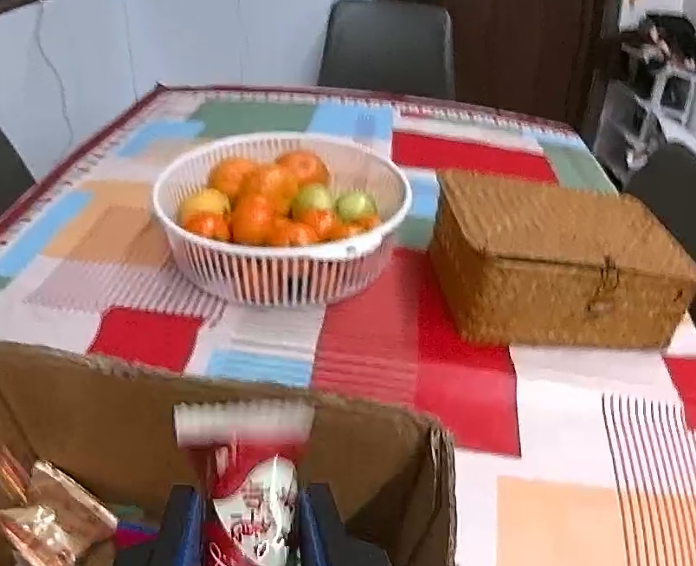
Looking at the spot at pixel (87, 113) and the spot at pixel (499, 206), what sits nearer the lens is the spot at pixel (499, 206).
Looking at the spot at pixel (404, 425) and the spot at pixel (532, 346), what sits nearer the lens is the spot at pixel (404, 425).
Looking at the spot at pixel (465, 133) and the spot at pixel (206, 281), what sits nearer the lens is the spot at pixel (206, 281).
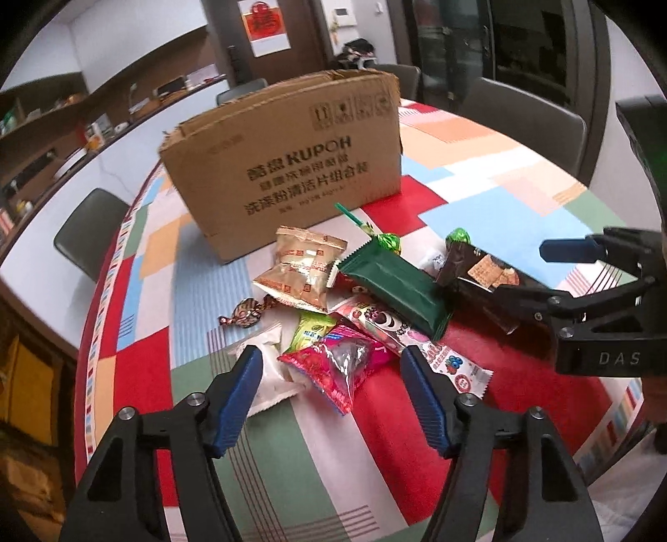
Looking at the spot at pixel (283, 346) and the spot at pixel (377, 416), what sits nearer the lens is the spot at pixel (377, 416).
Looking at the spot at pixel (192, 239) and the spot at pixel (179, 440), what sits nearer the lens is the spot at pixel (179, 440).
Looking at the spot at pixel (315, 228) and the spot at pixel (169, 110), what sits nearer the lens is the spot at pixel (315, 228).
